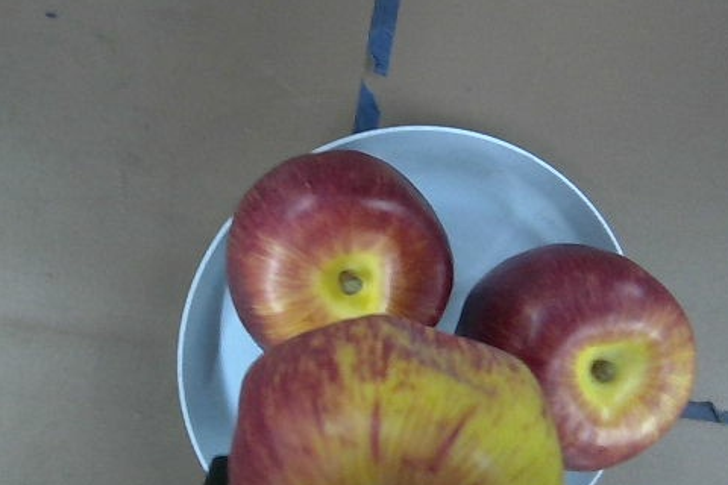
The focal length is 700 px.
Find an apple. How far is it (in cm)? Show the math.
Pixel: (395, 459)
Endpoints: (229, 457), (560, 457)
Apparent size = 560 - 229 = 331 px
Actual size ~ 5.9 cm
Depth = focal length * actual size / apparent size = 700 * 5.9 / 331 = 12.5 cm
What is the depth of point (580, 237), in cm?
27.7
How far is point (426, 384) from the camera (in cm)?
12.4
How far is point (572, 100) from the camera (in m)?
0.28
